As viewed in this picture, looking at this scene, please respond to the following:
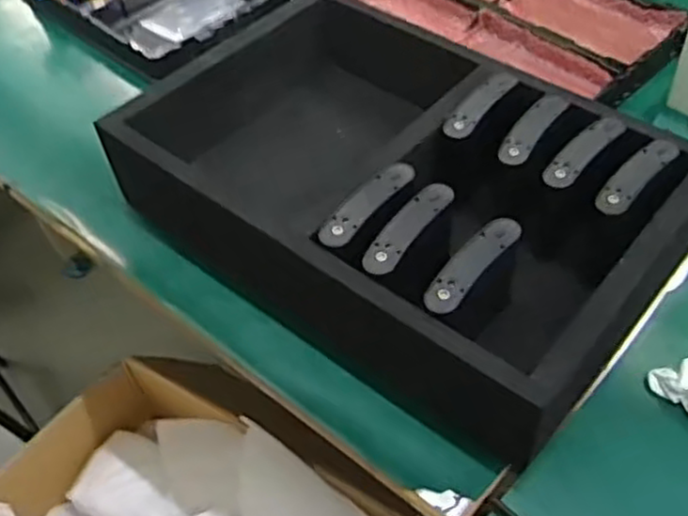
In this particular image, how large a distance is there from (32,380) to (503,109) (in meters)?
1.33

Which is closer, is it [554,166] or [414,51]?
[554,166]

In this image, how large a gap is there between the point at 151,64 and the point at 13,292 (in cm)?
115.1

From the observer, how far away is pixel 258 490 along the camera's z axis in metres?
1.04

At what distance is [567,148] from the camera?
742 millimetres

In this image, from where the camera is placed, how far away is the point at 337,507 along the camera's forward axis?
989mm

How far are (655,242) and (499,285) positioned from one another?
0.15 meters

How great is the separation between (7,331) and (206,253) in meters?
1.40

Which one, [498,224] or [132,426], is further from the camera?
[132,426]

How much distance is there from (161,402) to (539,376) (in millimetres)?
816

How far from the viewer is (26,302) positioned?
6.448 feet

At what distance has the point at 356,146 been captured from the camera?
0.94m

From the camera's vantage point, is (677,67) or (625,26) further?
(625,26)

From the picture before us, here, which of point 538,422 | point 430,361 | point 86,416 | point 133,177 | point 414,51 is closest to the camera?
point 538,422

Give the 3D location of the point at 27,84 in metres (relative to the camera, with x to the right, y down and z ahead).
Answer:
(-0.546, -0.299, 1.344)

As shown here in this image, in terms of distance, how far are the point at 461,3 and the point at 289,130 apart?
368 millimetres

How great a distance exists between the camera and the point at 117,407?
4.008 feet

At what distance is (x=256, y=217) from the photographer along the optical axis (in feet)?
2.35

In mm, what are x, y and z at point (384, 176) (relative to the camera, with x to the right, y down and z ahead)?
(42, -81, 737)

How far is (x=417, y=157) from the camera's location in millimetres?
778

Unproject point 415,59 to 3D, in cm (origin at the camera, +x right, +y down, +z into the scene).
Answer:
(9.3, -25.1, 94.6)

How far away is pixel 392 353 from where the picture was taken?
0.66 metres

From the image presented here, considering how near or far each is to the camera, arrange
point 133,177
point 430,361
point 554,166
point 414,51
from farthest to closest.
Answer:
1. point 414,51
2. point 133,177
3. point 554,166
4. point 430,361
